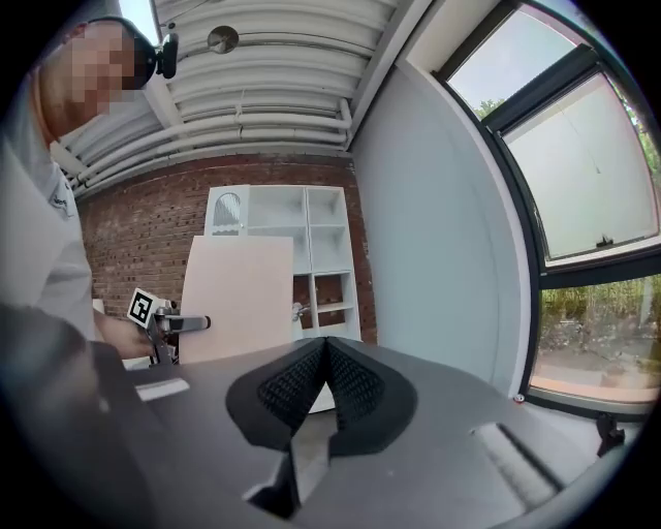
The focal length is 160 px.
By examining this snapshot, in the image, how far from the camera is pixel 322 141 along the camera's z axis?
130.9 centimetres

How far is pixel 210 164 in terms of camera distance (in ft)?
3.901

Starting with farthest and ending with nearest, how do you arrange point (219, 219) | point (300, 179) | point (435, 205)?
point (300, 179), point (219, 219), point (435, 205)

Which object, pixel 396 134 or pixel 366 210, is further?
pixel 366 210

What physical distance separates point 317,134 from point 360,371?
1.669 m

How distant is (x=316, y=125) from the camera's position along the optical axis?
1084 millimetres

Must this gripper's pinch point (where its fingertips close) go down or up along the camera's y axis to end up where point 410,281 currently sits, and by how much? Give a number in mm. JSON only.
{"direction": "down", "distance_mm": 70}

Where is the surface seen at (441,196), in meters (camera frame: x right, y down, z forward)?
(0.577, -0.346, 0.677)

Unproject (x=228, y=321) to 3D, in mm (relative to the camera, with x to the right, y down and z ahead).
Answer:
(-191, 110, 252)

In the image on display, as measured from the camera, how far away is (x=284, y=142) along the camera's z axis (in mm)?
1234

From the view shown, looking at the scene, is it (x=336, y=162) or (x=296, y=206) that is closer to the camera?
(x=296, y=206)

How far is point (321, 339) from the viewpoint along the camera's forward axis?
0.352ft

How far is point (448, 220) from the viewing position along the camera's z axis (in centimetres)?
65.8

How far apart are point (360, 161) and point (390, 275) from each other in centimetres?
117.2

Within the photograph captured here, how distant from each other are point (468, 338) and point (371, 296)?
90.1 centimetres

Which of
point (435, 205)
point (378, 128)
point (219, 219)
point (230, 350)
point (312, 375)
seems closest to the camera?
point (312, 375)

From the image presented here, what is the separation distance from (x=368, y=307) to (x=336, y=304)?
0.380 meters

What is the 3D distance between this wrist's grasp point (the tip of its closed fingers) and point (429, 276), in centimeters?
91.9

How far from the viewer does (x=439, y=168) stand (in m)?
0.649

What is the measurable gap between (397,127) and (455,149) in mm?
556

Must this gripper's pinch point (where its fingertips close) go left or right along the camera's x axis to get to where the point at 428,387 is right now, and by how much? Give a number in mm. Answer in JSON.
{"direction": "right", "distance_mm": 46}

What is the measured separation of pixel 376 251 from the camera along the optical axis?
4.412 feet

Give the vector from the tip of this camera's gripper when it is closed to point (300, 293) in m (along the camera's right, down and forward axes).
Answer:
(-0.239, 0.193, 1.114)

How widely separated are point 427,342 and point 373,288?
68.5 centimetres

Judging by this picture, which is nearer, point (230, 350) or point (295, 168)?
point (230, 350)

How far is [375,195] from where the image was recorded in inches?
49.79

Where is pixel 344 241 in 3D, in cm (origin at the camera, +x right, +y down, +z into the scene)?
(10.3, -16.4, 115.4)
